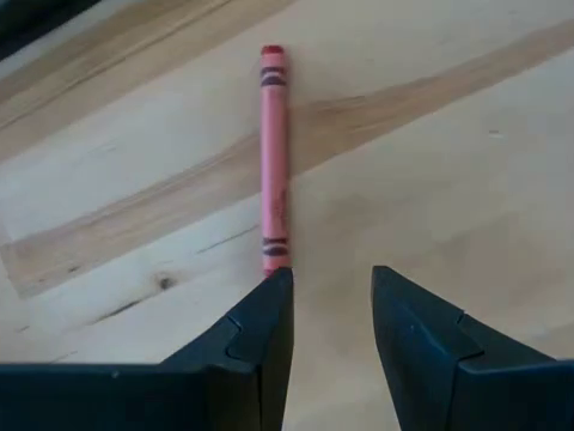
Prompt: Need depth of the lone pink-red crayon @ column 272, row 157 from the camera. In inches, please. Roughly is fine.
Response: Maybe 6 inches.

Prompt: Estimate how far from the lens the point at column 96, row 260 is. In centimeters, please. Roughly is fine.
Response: 16 centimeters or so.

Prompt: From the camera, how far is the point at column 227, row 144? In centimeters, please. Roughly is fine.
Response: The point at column 227, row 144 sits about 15 centimeters away.

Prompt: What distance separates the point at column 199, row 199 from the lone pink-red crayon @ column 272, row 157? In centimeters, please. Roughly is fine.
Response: It's about 3 centimeters.

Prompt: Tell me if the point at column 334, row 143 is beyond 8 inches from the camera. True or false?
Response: False.

